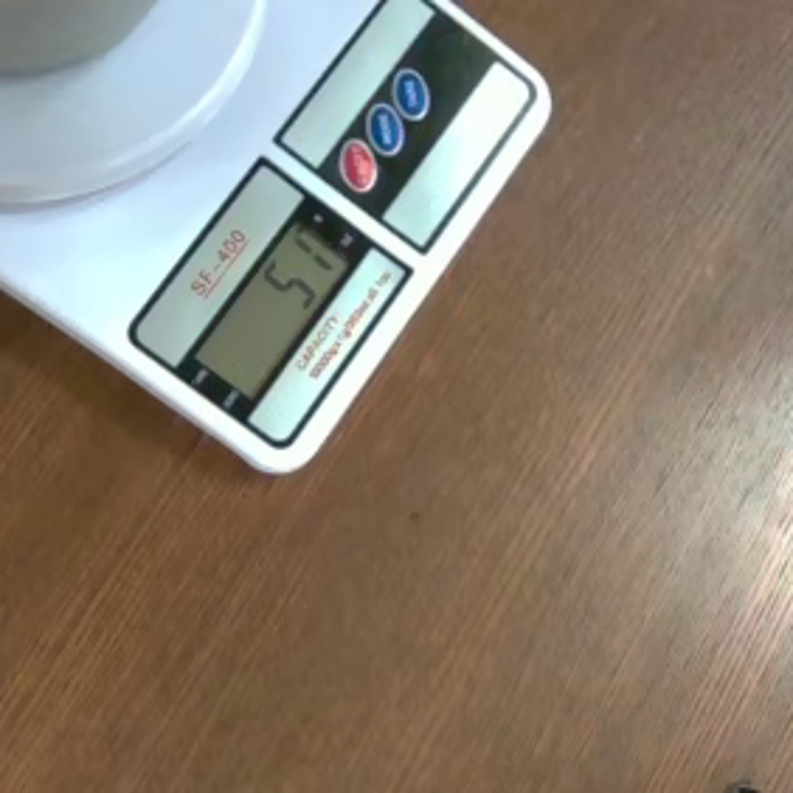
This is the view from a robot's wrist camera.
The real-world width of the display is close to 2.0 cm.
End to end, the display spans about 5.0 cm.
